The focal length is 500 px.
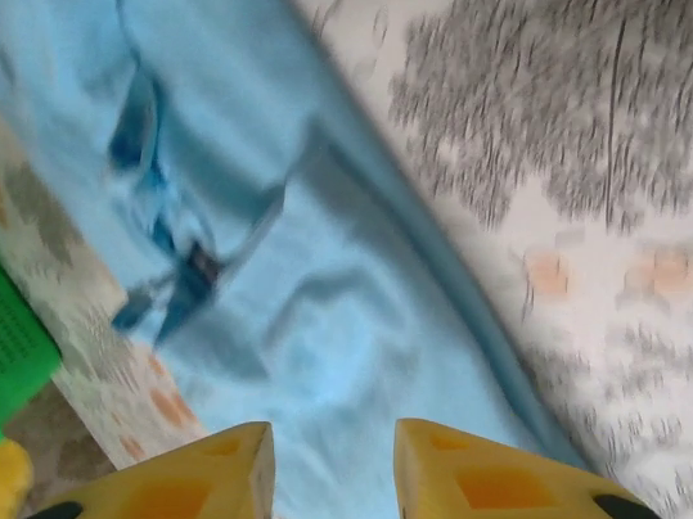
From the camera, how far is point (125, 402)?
1.595 feet

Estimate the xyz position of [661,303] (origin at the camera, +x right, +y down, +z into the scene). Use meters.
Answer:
(0.078, 0.011, 0.126)

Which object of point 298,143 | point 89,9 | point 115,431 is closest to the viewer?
point 298,143

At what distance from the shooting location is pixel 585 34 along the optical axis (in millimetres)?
108

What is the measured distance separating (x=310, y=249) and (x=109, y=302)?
26.6 centimetres

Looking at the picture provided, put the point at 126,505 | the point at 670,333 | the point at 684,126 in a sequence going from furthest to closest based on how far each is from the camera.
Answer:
1. the point at 670,333
2. the point at 684,126
3. the point at 126,505

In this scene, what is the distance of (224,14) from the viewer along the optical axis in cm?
16.3

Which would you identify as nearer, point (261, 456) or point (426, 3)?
point (261, 456)

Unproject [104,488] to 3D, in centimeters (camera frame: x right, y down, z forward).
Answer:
(-3.2, 3.1, 6.6)

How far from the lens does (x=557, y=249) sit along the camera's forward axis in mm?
136

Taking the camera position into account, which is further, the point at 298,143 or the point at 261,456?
the point at 298,143

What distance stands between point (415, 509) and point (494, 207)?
88 millimetres

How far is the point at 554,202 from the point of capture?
5.12 inches

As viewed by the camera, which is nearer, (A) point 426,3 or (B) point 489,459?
(B) point 489,459

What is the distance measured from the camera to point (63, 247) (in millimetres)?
378

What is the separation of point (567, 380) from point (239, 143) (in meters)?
0.135

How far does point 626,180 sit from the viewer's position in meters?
0.117

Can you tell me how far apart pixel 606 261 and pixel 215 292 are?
5.69 inches

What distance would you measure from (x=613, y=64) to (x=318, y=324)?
0.121m

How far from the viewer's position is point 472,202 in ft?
0.475

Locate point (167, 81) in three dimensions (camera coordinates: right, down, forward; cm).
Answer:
(-7.0, -7.0, 19.3)

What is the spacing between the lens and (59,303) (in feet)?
1.507

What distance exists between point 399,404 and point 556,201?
0.297 feet
